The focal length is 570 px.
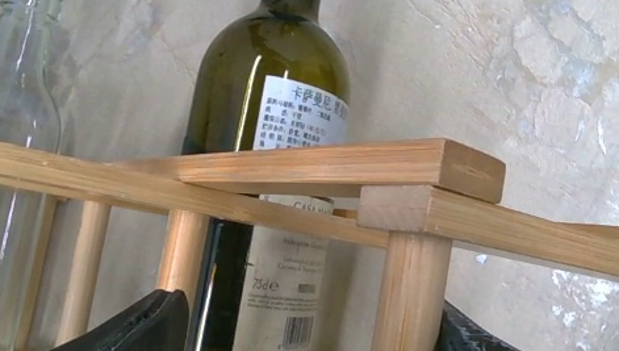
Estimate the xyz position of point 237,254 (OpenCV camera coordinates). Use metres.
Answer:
(-0.028, 0.031, 0.223)

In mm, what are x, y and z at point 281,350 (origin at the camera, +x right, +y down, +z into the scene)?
(-11, 72, 229)

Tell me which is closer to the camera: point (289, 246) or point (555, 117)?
point (289, 246)

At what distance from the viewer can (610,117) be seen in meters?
0.33

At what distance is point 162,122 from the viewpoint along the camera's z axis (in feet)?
1.21

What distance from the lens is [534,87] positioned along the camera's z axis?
0.34m

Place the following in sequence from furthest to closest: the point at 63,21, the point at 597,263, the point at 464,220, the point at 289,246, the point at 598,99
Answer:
the point at 63,21 > the point at 598,99 > the point at 289,246 > the point at 597,263 > the point at 464,220

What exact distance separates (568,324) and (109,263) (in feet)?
0.92

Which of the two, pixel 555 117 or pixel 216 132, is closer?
pixel 216 132

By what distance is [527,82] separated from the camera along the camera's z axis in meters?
0.34

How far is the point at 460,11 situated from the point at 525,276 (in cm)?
16.6

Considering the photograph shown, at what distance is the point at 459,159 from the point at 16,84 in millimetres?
274

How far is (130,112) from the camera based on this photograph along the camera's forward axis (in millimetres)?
373

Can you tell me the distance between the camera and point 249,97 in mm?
241

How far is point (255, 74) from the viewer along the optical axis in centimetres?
24.4

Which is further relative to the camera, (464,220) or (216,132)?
(216,132)

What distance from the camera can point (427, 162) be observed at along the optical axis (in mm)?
101

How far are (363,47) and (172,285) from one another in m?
0.23

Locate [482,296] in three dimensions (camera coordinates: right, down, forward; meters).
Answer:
(0.101, 0.071, 0.323)

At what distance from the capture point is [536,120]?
0.33 metres

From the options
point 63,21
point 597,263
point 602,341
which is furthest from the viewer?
point 63,21

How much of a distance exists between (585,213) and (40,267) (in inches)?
13.21
